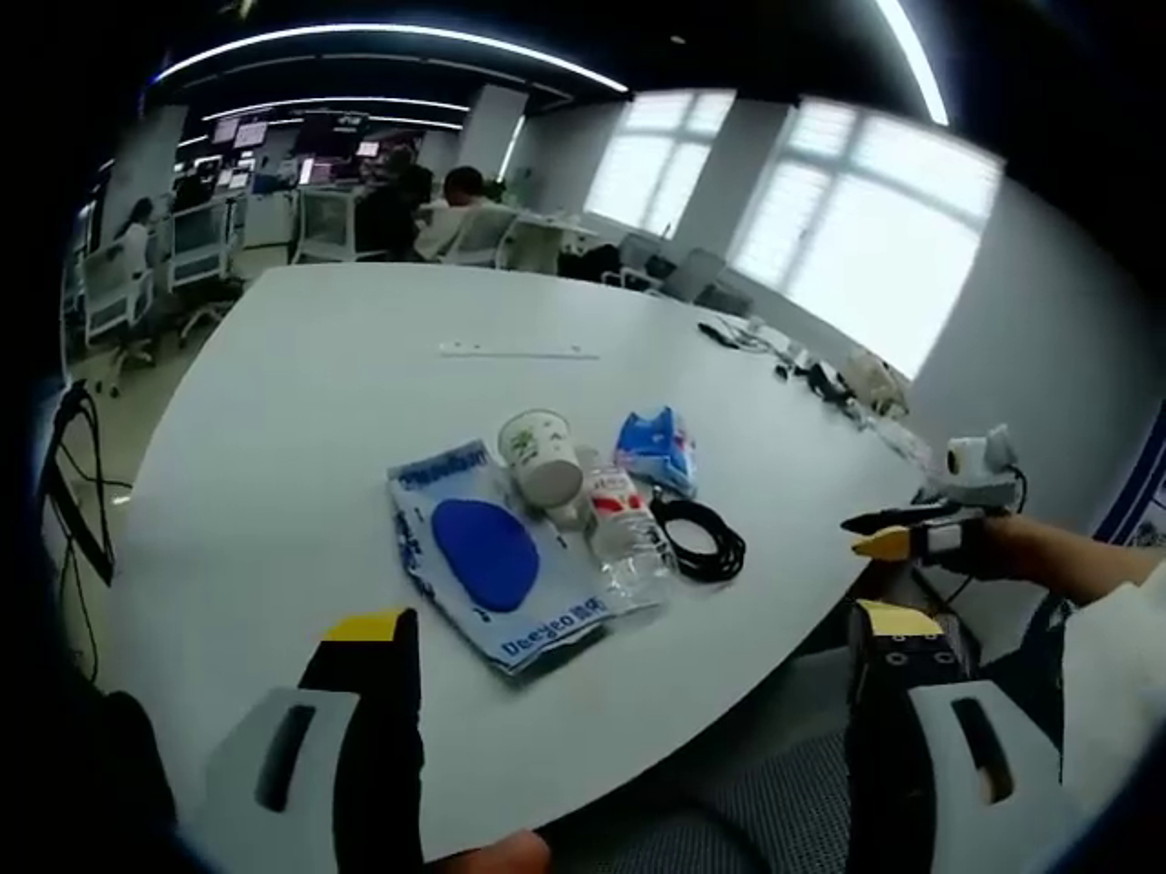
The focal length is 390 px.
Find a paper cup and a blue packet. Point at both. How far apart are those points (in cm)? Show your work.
Paper cup: pixel (536, 447), depth: about 33.1 cm
Blue packet: pixel (642, 441), depth: about 50.8 cm
Offset across the image: about 10.2 cm
Depth offset = 50.8 - 33.1 = 17.7 cm
Distance = sqrt(offset across the image^2 + depth offset^2) = sqrt(10.2^2 + 17.7^2) = 20.4 cm
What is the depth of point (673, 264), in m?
2.688
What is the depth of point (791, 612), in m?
0.359
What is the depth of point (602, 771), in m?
0.188
